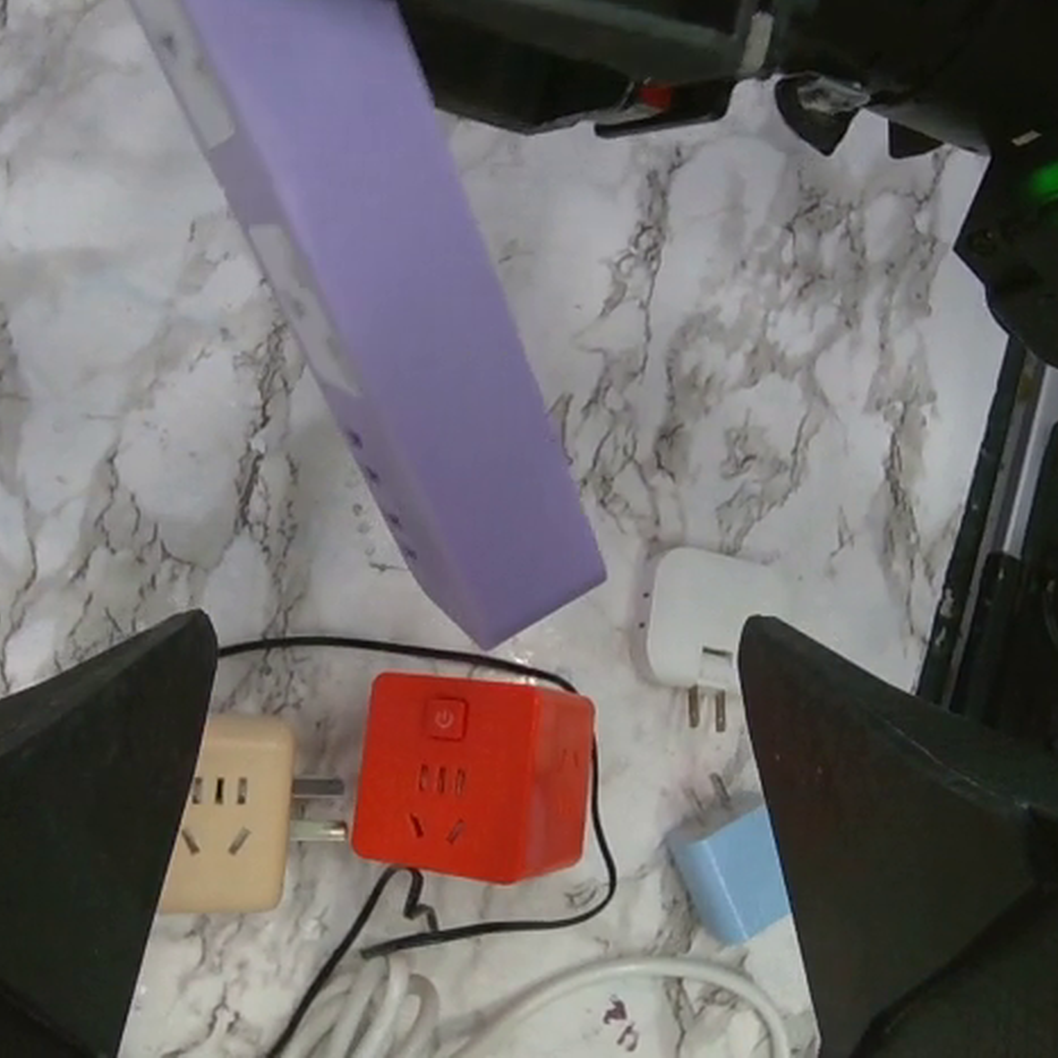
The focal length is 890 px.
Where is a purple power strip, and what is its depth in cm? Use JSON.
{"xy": [293, 73], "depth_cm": 13.7}
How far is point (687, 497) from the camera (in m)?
0.393
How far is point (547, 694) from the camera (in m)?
0.279
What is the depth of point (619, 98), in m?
0.183
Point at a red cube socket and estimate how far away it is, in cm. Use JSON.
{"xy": [474, 764], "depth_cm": 27.1}
